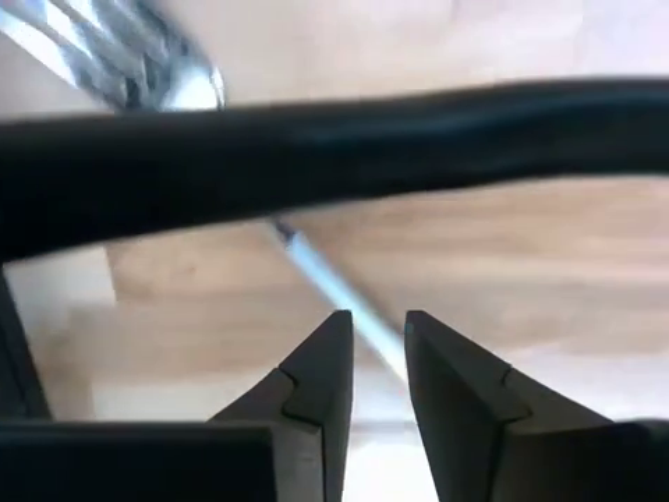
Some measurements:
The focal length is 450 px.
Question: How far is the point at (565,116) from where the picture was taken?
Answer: 0.105 meters

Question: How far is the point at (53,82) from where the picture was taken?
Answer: 0.112 meters

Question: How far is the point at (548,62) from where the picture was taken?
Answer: 0.103 meters

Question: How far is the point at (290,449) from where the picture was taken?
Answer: 0.037 meters

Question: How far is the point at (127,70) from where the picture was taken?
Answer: 0.108 meters

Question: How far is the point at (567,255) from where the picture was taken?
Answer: 0.121 meters

